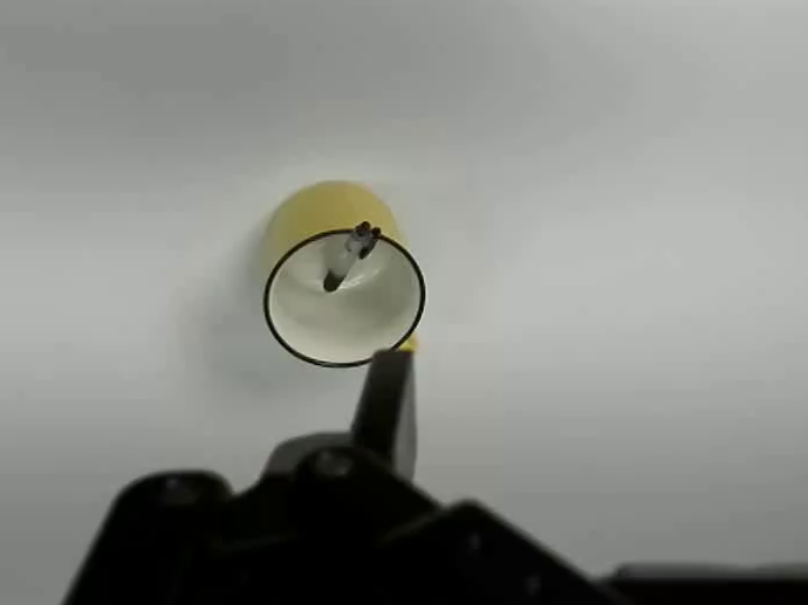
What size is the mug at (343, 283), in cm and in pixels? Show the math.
Physical span ≈ 11.7 cm
Edge pixels: (341, 181), (346, 366)
Apparent span = √((346 - 341)² + (366 - 181)²) = 185 px
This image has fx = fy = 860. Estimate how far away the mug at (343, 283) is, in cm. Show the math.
Depth = focal length · physical span / apparent span = 860 · 11.7 / 185 = 54.4 cm
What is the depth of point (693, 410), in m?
0.741
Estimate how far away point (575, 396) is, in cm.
70.1
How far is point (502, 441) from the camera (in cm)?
70.7
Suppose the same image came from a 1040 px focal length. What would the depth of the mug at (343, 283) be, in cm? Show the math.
Depth = focal length · physical span / apparent span = 1040 · 11.7 / 185 = 65.8 cm
